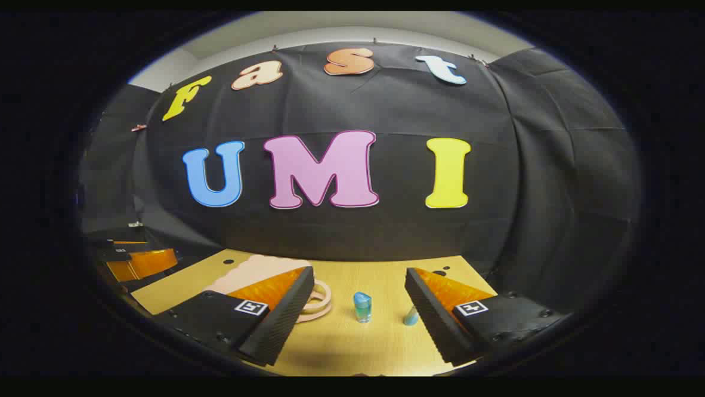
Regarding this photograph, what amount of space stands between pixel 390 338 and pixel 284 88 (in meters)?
0.943

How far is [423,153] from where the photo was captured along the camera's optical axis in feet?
1.902

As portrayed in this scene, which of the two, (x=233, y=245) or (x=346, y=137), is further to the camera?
(x=233, y=245)

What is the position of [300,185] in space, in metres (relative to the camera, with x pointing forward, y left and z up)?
(0.618, 0.173, 0.047)

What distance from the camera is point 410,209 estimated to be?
61.6 cm

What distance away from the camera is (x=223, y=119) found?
0.567m

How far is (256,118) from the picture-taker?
0.578 meters

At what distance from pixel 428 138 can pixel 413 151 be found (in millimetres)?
78

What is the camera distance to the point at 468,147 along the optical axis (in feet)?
1.856

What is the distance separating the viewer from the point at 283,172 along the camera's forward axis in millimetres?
612

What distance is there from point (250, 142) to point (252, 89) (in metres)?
0.252

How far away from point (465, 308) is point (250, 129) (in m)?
0.755

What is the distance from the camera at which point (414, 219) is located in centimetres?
62.4

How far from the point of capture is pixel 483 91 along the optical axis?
0.537m

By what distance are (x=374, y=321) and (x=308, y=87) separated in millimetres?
857

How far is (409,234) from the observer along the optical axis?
0.640 metres

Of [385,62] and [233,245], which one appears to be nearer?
[385,62]

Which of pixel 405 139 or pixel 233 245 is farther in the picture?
pixel 233 245

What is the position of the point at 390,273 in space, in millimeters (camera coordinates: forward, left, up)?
(625, -135, -307)

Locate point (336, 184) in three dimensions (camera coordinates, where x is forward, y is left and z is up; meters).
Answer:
(0.611, 0.053, 0.050)

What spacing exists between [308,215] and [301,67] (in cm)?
65.6
